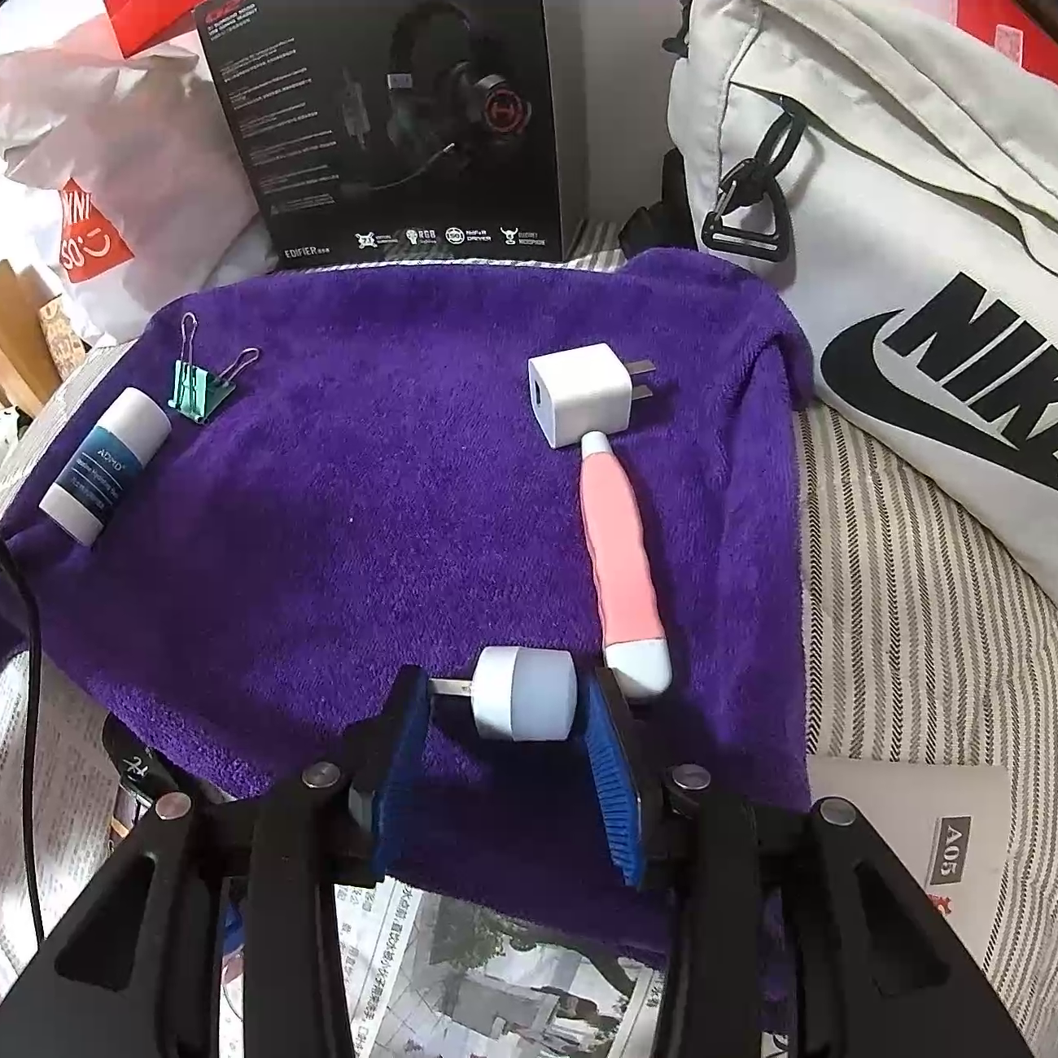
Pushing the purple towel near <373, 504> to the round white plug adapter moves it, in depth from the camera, closer
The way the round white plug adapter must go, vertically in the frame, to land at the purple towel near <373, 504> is up.
